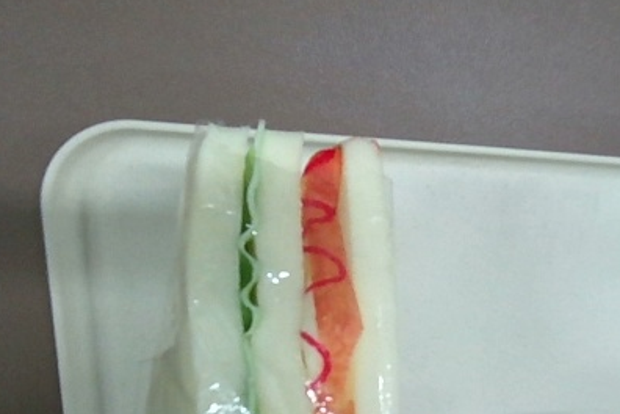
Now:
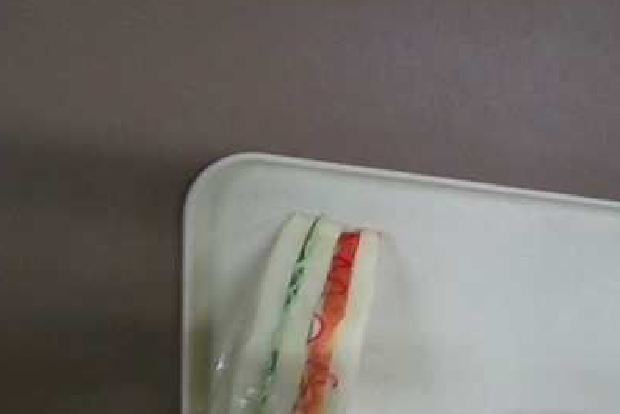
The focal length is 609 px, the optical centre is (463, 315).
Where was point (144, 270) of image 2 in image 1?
[1, 282]
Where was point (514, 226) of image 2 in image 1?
[465, 194]
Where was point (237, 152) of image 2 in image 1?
[104, 121]
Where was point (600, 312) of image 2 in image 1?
[578, 291]
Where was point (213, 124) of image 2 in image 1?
[71, 89]
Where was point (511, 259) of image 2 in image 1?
[465, 235]
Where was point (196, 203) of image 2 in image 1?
[60, 190]
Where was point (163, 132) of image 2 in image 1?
[4, 102]
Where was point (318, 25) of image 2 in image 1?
out of view
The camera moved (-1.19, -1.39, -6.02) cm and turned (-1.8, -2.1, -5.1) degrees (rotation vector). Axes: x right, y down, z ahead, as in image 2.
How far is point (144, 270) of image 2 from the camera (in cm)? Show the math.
In image 1: (1, 282)
Lens distortion: small
With the camera's turn undone = (1, 282) rotated by (1.8, 2.1, 5.1) degrees = (39, 225)
Shift in x = 39 - 144 = -105 px
Pixels from centre = 39 - 463 = -424 px
Depth = (focal length * move right - pixels from centre * move ahead) / shift = (609 * (-1.19) - (-424) * (-6.02)) / (-105) = (-724.71 - 2552.48) / (-105) = -3277.19 / (-105) = 31.2 cm
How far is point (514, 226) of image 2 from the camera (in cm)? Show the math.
In image 1: (465, 194)
Lens distortion: small
With the camera's turn undone = (465, 194) rotated by (1.8, 2.1, 5.1) degrees = (499, 176)
Shift in y = 176 - 226 = -50 px
Pixels from centre = 176 - 315 = -139 px
Depth = (focal length * move down - pixels from centre * move ahead) / shift = (609 * (-1.39) - (-139) * (-6.02)) / (-50) = (-846.51 - 836.78) / (-50) = -1683.29 / (-50) = 33.7 cm
